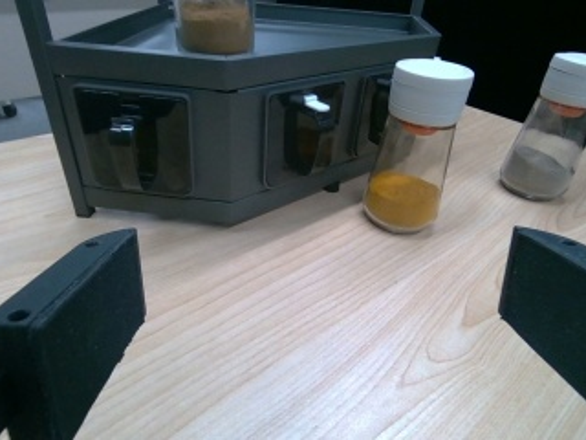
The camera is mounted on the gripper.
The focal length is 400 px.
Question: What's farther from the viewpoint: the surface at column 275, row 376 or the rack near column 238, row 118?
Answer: The rack near column 238, row 118

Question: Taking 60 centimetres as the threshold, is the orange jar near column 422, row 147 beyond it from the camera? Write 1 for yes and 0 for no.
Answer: 0

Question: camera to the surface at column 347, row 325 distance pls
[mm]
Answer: About 264 millimetres

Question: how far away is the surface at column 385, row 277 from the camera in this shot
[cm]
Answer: About 30.8 centimetres

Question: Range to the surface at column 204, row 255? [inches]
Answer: About 12.2 inches

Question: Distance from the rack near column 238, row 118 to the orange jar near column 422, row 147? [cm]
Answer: About 14.7 centimetres

